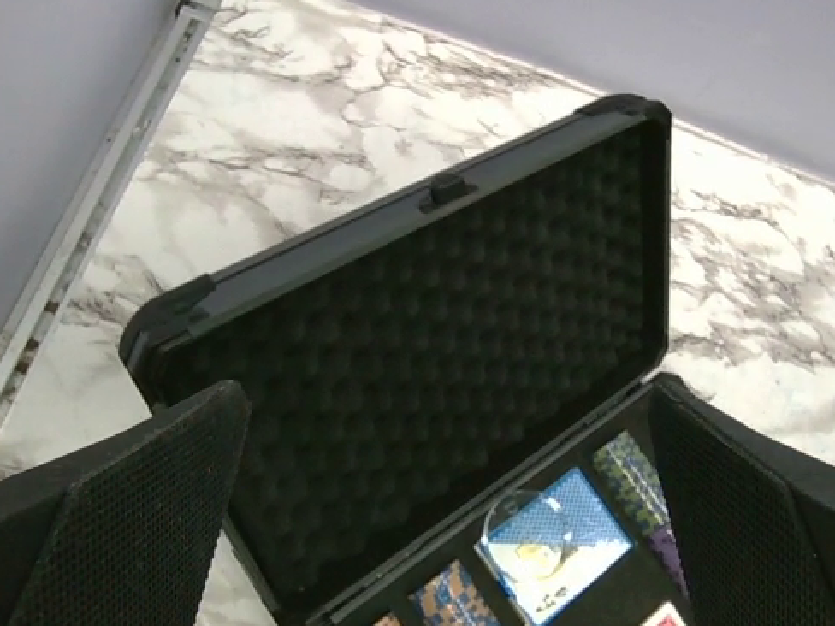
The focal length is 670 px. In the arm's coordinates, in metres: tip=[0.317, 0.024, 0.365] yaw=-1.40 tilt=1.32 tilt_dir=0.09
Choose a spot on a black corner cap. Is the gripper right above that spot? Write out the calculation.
Black corner cap: at (620, 103)
Where the gripper would land: (323, 536)
Error right in the picture: about 0.141 m
Error up in the picture: about 0.241 m
Picture right, in the arm's axes = (cos(yaw), sin(yaw)) = (cos(-1.40), sin(-1.40)) = (0.170, -0.985)
Picture up, in the arm's axes = (-sin(yaw), cos(yaw)) = (0.985, 0.170)
Move = error right * picture right + error up * picture up = 0.141 * (0.170, -0.985) + 0.241 * (0.985, 0.170) = (0.261, -0.098) m
Goal = tip + move = (0.317, 0.024) + (0.261, -0.098) = (0.578, -0.074) m
Distance to move = sqrt(0.261^2 + (-0.098)^2) = 0.279 m
Lined up (within 0.02 m)? 0.279 >= 0.02, so no
